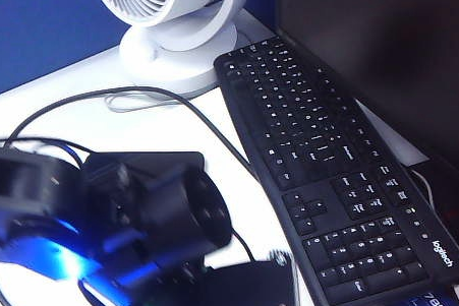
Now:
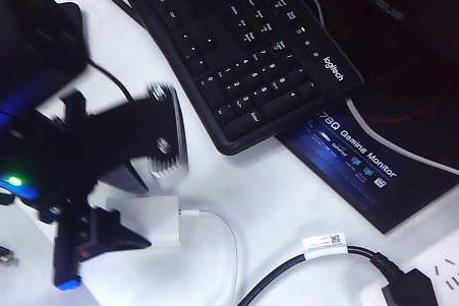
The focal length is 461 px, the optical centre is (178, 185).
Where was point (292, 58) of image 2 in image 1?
[400, 235]
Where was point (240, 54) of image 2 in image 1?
[348, 222]
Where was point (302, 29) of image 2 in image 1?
[412, 210]
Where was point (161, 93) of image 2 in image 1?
[283, 259]
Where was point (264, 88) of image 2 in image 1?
[370, 260]
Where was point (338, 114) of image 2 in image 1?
[444, 297]
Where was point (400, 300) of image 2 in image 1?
out of view
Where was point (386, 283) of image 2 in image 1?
out of view
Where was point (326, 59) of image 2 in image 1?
[435, 242]
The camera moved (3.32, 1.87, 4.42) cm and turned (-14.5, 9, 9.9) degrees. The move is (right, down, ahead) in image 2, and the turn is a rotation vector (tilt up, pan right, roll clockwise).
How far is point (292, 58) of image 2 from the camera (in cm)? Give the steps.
In image 1: (400, 235)
Lens distortion: small
With the camera's turn undone = (400, 235) rotated by (14.5, -9, -9.9) degrees = (314, 87)
Disparity in y = 87 - 58 = 29 px
Pixels from centre = 87 - 185 = -98 px
Depth = (focal length * move down - pixels from centre * move ahead) / disparity = (461 * 1.87 - (-98) * 4.42) / 29 = (862.07 - (-433.16)) / 29 = 1295.23 / 29 = 44.7 cm
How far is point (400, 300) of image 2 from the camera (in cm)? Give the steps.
In image 1: out of view, so can't triangulate
Depth by eye ~ 35.7 cm
